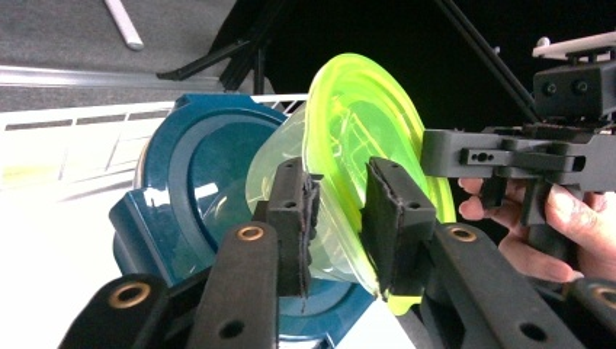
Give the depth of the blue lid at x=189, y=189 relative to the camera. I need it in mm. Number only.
150
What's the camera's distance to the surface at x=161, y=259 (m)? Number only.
0.128
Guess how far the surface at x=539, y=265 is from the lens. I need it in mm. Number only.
209
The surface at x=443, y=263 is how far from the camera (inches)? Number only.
2.6
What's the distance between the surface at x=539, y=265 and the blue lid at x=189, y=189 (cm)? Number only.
22.6
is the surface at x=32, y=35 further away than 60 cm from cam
yes
